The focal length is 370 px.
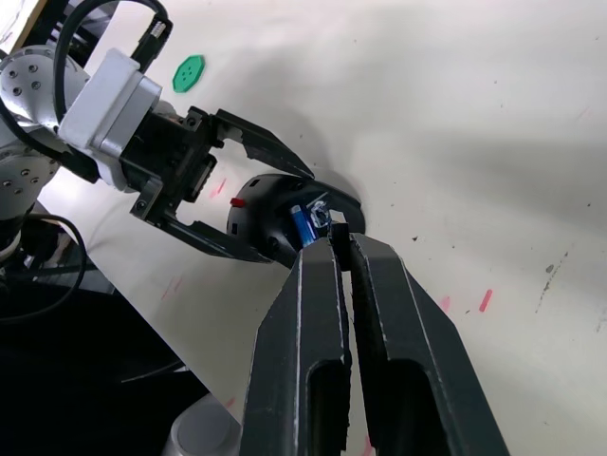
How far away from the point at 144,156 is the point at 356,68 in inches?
6.50

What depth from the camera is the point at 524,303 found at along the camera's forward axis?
0.165m

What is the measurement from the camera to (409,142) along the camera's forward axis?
22.9 centimetres

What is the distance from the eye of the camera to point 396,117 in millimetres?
241

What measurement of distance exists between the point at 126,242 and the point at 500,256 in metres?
0.333

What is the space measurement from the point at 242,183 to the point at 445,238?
6.50 inches

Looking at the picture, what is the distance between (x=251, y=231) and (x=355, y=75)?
14.0 cm

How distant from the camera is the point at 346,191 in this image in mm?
243

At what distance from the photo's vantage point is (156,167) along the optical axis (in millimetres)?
205

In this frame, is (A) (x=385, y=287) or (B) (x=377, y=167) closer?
(A) (x=385, y=287)

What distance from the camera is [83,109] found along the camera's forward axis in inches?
6.31

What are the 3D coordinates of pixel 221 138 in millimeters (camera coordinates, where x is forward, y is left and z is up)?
(246, 55, 56)

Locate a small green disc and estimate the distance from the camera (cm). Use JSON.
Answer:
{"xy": [189, 71], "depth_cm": 41.7}

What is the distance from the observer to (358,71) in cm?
27.4

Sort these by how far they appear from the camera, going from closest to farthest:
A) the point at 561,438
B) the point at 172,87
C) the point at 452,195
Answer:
the point at 561,438, the point at 452,195, the point at 172,87

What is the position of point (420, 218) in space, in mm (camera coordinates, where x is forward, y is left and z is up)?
(208, -65, 3)

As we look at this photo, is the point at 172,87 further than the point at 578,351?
Yes

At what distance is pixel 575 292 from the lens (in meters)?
0.157
